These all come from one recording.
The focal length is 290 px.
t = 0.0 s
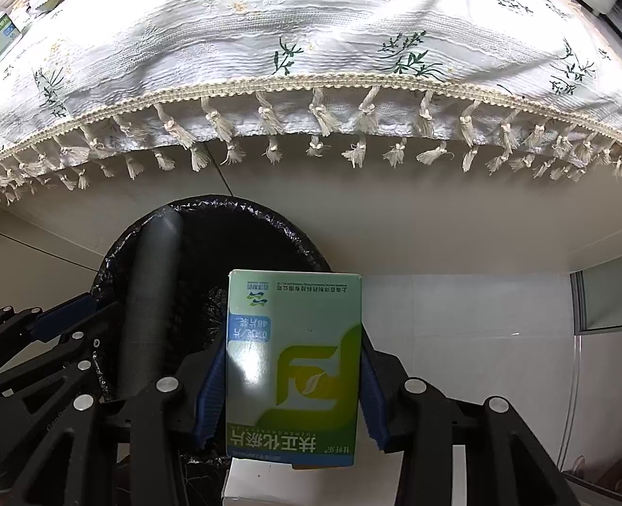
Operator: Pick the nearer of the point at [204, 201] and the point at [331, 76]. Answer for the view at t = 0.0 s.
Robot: point at [331, 76]
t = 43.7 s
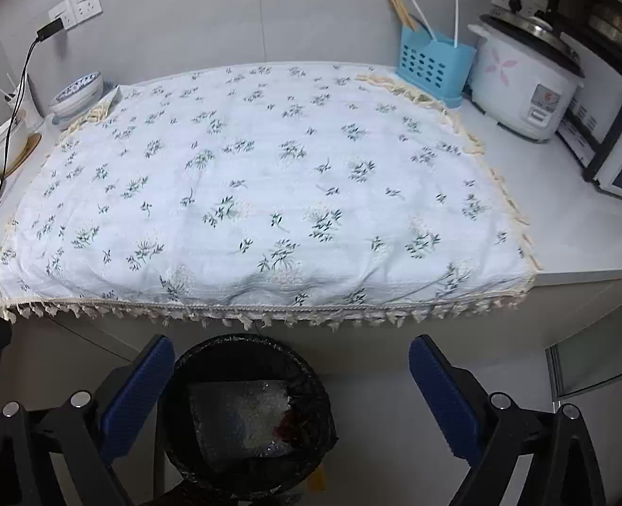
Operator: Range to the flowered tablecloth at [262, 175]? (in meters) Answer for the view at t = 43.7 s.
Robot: 0.359
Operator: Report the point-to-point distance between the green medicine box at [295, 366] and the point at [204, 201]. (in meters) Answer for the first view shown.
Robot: 0.238
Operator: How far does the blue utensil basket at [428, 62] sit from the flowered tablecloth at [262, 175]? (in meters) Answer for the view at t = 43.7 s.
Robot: 0.403
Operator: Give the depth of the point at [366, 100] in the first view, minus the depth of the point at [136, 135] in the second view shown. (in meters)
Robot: -0.287
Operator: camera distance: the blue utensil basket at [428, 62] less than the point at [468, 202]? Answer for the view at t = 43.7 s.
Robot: no
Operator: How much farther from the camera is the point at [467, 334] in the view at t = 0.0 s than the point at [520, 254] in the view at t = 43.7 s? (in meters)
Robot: 0.556
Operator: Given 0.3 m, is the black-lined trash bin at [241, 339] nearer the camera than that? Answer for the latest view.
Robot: no
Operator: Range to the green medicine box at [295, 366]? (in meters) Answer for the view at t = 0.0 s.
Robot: 0.094
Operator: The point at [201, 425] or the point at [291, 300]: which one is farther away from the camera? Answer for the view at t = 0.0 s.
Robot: point at [291, 300]
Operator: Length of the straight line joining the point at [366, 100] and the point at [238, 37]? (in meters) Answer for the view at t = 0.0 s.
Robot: 0.074
